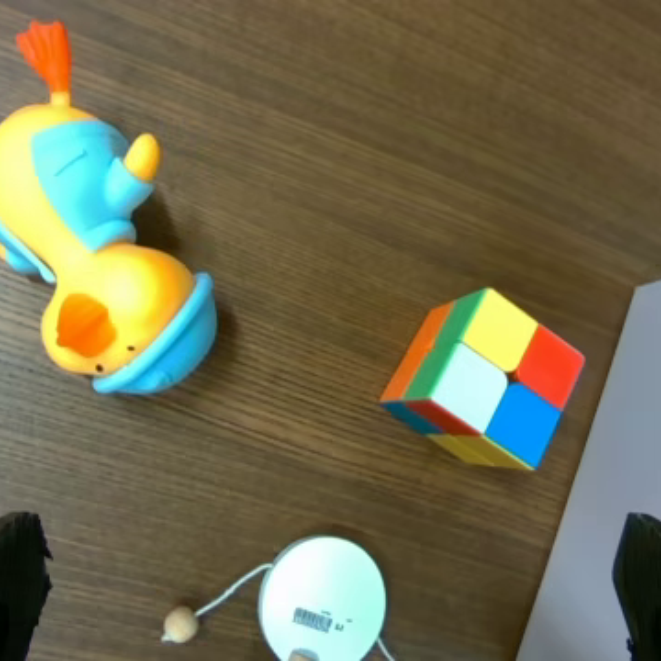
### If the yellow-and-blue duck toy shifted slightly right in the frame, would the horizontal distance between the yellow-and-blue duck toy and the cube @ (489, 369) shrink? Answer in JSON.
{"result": "yes"}

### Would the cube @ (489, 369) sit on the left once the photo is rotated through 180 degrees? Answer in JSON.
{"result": "yes"}

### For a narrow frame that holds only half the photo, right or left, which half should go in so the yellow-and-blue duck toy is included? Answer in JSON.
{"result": "left"}

